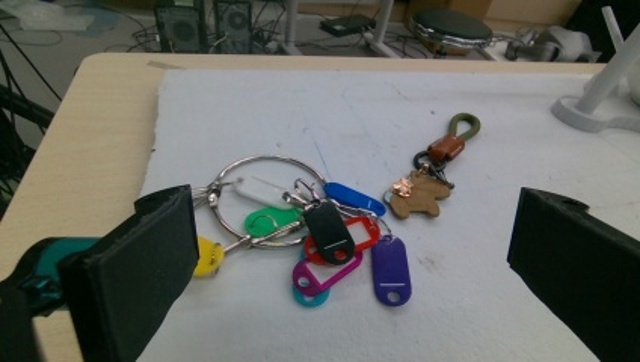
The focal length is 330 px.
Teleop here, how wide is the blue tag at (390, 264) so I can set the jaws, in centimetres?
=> 2.1 centimeters.
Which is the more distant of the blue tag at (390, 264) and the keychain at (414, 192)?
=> The keychain.
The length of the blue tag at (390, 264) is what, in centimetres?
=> 4.4 centimeters.
